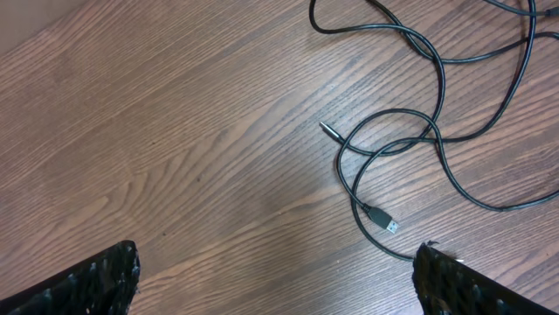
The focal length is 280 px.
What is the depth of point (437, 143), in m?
0.322
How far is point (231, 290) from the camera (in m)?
0.350
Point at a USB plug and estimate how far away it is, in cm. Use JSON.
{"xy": [379, 217], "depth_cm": 32.0}
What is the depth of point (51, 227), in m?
0.388
